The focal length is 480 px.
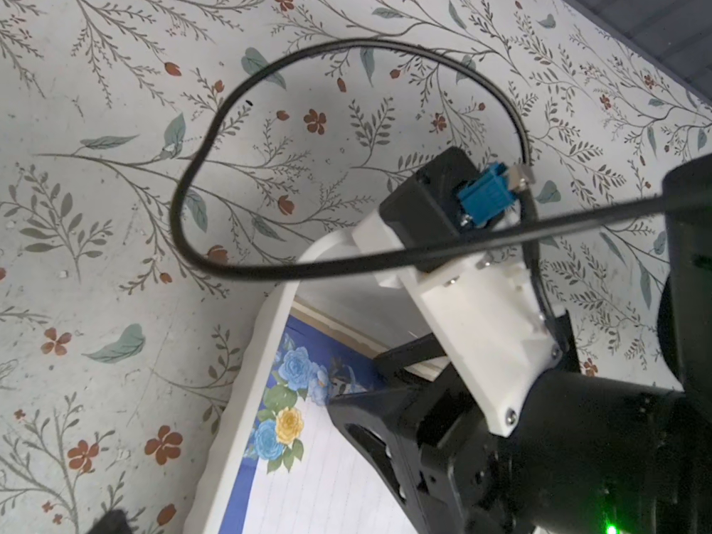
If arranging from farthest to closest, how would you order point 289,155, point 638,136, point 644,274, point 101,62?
point 638,136 > point 644,274 > point 289,155 > point 101,62

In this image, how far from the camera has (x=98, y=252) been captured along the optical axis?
8.62 inches

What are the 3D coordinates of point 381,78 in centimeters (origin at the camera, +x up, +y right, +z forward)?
(12.5, 1.6, 34.4)

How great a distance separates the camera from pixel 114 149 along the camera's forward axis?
0.232 m

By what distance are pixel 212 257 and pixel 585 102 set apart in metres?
0.387

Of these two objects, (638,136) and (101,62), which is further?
(638,136)

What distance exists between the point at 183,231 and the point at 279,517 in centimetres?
14.3

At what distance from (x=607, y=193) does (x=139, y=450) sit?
1.413ft

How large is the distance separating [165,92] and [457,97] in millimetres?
224

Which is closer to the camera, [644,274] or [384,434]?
[384,434]

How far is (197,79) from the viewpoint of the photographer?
266mm

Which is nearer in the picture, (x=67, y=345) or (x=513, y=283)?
(x=513, y=283)

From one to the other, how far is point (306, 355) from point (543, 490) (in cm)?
12.2

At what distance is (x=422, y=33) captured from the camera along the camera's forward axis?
1.237 ft

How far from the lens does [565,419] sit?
0.171 metres

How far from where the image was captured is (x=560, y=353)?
0.634ft

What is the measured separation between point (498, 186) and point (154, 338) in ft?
0.553

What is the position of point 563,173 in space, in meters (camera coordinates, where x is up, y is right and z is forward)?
(0.074, 0.172, 0.434)

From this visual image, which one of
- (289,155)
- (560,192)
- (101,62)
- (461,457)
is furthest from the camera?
(560,192)

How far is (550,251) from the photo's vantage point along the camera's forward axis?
1.325ft

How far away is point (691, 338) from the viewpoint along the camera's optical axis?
0.433ft

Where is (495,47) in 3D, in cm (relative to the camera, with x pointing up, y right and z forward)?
(17.2, 11.3, 41.9)

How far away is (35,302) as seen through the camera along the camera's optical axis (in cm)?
20.0
